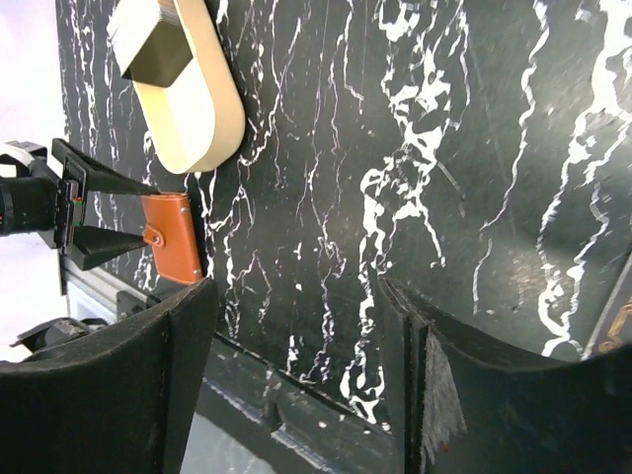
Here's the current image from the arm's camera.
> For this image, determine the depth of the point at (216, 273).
The camera is 43.7 centimetres from the point at (216, 273).
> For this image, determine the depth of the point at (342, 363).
The camera is 34.8 centimetres from the point at (342, 363).
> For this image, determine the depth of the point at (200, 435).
The camera is 51.6 centimetres from the point at (200, 435).
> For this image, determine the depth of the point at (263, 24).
The camera is 34.2 centimetres from the point at (263, 24).
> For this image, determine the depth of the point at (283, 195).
The camera is 35.8 centimetres from the point at (283, 195).
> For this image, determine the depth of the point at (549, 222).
The camera is 23.3 centimetres from the point at (549, 222).
